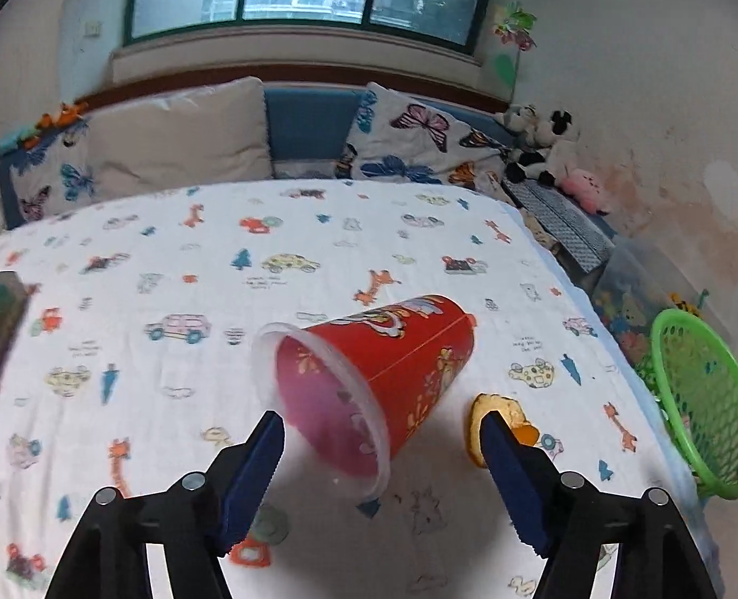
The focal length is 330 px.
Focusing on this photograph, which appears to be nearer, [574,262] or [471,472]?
[471,472]

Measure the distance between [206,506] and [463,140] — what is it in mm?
1224

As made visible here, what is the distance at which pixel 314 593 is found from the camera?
4.39 inches

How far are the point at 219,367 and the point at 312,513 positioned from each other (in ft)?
0.370

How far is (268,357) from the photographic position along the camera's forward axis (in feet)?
0.550

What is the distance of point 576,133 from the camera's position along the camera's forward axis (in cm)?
98.1

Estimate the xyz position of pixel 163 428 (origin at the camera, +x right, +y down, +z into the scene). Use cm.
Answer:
(-12.7, 7.5, 16.2)

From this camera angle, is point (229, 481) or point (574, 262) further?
point (574, 262)

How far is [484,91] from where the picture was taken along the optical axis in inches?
63.10

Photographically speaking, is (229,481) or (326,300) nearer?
(229,481)

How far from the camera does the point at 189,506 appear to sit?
0.192 ft

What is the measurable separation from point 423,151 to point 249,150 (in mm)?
558

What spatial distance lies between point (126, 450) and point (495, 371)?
266mm

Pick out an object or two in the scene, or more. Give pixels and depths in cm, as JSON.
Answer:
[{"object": "red paper cup", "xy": [407, 363], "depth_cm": 14.1}, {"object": "cartoon-print tablecloth", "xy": [220, 299], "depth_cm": 24.7}, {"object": "orange peel", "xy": [527, 432], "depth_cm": 17.1}]

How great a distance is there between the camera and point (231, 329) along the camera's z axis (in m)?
0.227

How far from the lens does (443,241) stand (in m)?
0.365

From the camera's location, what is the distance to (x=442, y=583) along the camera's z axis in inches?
4.78

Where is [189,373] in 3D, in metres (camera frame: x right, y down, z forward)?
(-0.121, 0.047, 0.194)
